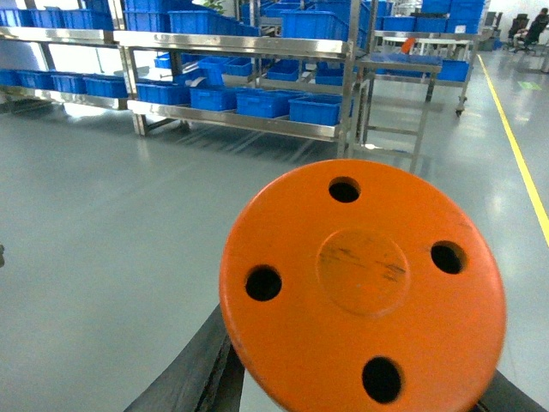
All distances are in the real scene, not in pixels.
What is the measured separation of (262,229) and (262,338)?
2.6 cm

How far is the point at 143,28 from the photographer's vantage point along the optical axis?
8.416ft

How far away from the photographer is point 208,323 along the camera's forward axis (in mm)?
88

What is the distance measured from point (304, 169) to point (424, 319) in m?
0.046

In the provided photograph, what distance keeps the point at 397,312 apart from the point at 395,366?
0.038 feet

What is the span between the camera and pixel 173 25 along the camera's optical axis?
2.450 meters

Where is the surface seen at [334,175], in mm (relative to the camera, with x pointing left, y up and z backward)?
(-14, 10, -88)

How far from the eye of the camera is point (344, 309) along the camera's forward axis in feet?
0.262

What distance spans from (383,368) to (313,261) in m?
0.028

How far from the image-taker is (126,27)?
268.5 centimetres

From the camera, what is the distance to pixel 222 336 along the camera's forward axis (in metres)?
0.081

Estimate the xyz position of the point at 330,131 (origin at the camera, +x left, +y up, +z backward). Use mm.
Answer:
(-341, 567, -2374)

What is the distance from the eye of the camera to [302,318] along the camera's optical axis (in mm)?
79

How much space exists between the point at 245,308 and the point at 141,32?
3035 mm

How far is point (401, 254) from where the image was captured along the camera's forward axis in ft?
0.274

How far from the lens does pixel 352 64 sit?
2212 mm

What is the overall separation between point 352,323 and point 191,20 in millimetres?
2758

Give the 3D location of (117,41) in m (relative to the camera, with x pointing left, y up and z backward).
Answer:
(1.285, 1.354, -2.681)
